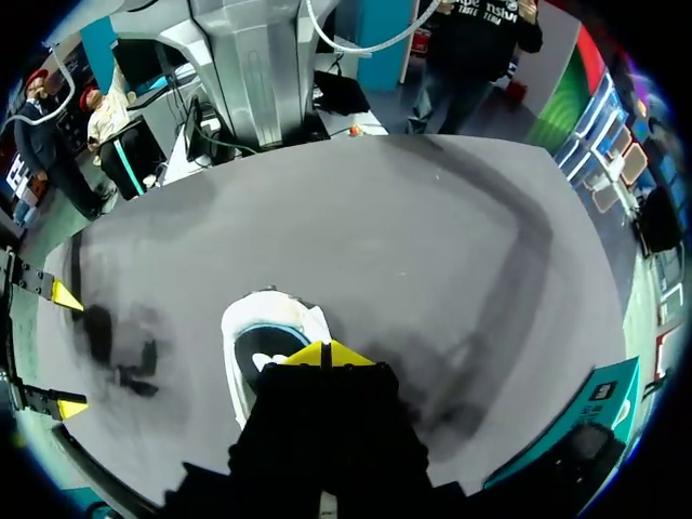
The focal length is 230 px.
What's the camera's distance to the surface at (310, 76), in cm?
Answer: Close to 55 centimetres.
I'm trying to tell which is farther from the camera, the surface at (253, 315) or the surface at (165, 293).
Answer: The surface at (165, 293) lies farther out.
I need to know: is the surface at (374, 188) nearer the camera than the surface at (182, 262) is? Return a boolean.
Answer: False
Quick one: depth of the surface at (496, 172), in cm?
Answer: That's 37 centimetres.
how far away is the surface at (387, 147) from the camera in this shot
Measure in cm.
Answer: Close to 37 centimetres.
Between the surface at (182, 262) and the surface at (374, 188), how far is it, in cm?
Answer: Just about 29 centimetres.
